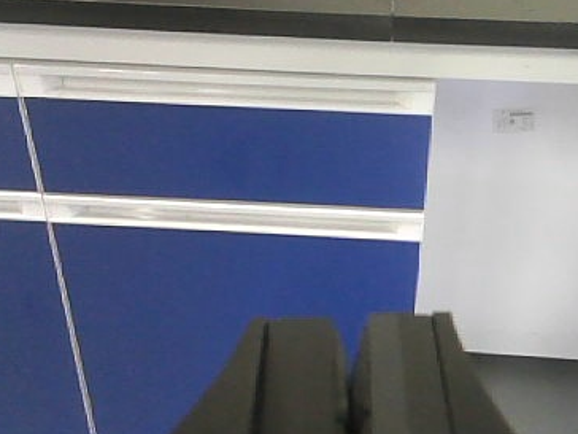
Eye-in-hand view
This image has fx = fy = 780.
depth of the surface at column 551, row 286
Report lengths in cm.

About 120.3 centimeters.

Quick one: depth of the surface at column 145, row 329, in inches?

The camera is 35.5 inches from the surface at column 145, row 329.

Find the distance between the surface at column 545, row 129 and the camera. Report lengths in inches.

The depth is 41.5 inches.

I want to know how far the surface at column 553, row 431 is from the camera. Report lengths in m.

Maybe 1.158 meters.

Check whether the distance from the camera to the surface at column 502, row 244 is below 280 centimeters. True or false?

true

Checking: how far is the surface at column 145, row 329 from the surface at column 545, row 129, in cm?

Looks like 58.8 centimeters.

